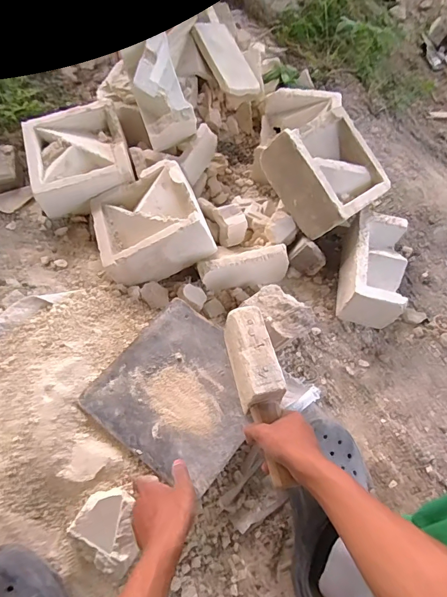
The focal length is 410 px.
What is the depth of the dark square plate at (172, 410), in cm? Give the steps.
Edges: (126, 348), (241, 446)
Real size ≈ 24.1 cm
Size in pixels = √((241 - 126)² + (446 - 348)²) = 151 px
Depth = focal length · real size / size in pixels = 410 · 24.1 / 151 = 65.4 cm
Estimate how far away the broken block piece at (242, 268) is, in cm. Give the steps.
Edges: (200, 278), (288, 260)
Real size ≈ 17.5 cm
Size in pixels = √((288 - 200)² + (278 - 260)²) = 90 px
Depth = focal length · real size / size in pixels = 410 · 17.5 / 90 = 79.7 cm
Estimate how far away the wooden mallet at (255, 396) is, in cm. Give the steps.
Edges: (240, 307), (288, 488)
Real size ≈ 26.9 cm
Size in pixels = √((288 - 240)² + (488 - 307)²) = 187 px
Depth = focal length · real size / size in pixels = 410 · 26.9 / 187 = 59.0 cm
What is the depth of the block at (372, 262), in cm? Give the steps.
Edges: (383, 214), (370, 328)
Real size ≈ 22.4 cm
Size in pixels = √((383 - 370)² + (328 - 214)²) = 115 px
Depth = focal length · real size / size in pixels = 410 · 22.4 / 115 = 79.9 cm
